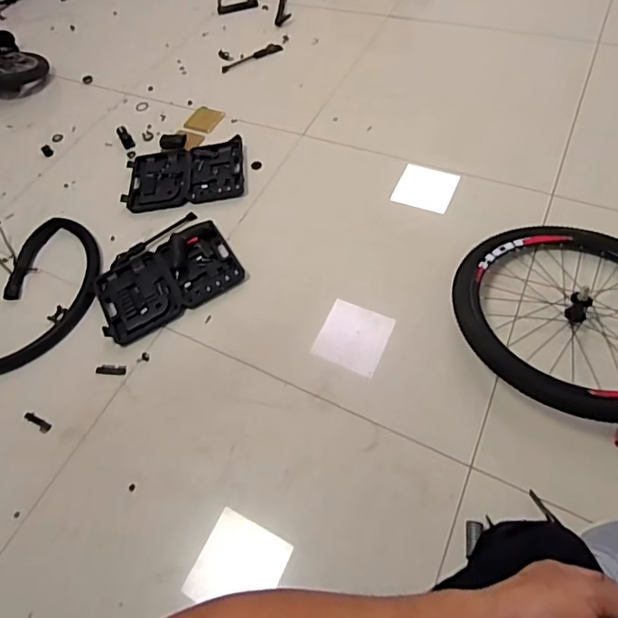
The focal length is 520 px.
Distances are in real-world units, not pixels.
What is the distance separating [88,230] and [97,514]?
0.785 metres

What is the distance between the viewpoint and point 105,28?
7.277 ft

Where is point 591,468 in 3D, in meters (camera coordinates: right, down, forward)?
(0.536, 0.294, 1.070)

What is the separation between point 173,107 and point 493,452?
1.534 meters

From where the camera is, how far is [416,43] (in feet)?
6.328

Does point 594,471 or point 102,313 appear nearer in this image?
point 594,471

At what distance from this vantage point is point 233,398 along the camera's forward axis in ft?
4.020

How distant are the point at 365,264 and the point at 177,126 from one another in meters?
0.911

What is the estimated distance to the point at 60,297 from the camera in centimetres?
140.8

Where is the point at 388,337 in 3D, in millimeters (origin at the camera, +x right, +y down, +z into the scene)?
(188, 60, 1268)

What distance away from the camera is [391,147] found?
1.584m

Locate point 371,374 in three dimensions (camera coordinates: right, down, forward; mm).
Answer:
(141, 141, 1231)

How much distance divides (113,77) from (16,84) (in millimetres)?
404

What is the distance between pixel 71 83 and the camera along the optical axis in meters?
1.975

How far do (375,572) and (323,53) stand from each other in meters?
1.735

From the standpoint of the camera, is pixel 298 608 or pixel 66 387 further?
pixel 66 387

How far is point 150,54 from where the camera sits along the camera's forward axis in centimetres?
202.9

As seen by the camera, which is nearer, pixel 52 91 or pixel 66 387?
pixel 66 387

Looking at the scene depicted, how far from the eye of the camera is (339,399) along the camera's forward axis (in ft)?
3.958

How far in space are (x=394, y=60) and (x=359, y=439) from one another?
142.7 centimetres

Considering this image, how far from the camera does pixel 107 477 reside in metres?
1.165

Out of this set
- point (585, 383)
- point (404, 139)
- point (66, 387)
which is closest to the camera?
point (585, 383)

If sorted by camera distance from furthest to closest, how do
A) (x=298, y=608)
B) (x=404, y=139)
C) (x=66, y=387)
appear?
(x=404, y=139) > (x=66, y=387) > (x=298, y=608)
